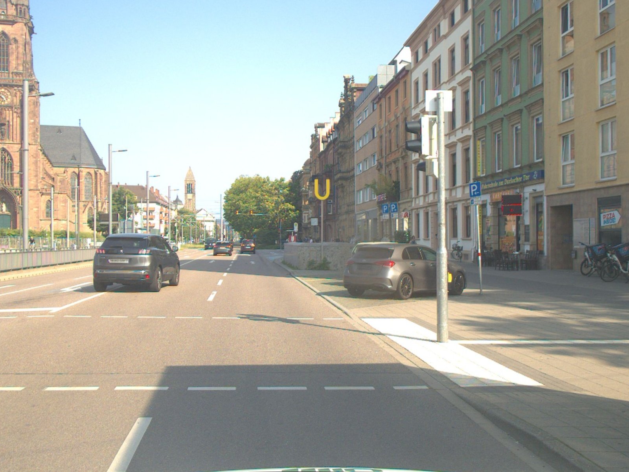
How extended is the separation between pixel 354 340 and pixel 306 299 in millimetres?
6984

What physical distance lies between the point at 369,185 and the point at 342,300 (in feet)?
150

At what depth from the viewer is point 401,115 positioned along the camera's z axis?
2191 inches

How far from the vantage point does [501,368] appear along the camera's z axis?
756 centimetres

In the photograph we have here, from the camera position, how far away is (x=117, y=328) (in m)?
10.5

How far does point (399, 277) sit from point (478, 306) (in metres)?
2.15

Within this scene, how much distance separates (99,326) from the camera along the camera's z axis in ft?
34.8

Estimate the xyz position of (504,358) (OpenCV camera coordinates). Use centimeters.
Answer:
(243, 150, 821)

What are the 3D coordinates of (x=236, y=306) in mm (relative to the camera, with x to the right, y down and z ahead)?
(-1780, 1516, 14387)

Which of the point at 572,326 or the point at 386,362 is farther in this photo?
the point at 572,326

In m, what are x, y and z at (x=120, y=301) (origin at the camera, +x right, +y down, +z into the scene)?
(-4.61, 1.50, 14.98)

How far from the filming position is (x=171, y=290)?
18.9 m

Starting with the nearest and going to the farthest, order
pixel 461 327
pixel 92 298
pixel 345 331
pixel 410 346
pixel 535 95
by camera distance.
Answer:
pixel 410 346
pixel 345 331
pixel 461 327
pixel 92 298
pixel 535 95

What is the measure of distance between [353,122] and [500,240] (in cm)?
4564

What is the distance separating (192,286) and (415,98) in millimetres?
35688

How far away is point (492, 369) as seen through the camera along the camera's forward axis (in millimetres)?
7505

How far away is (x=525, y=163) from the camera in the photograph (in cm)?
3207

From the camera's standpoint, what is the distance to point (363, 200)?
7406 cm

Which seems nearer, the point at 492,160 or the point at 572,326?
the point at 572,326

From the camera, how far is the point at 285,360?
7827 millimetres

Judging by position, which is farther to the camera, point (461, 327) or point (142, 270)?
point (142, 270)

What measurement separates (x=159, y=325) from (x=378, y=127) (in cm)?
5629

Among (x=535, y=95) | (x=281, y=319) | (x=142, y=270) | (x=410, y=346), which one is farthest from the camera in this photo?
(x=535, y=95)
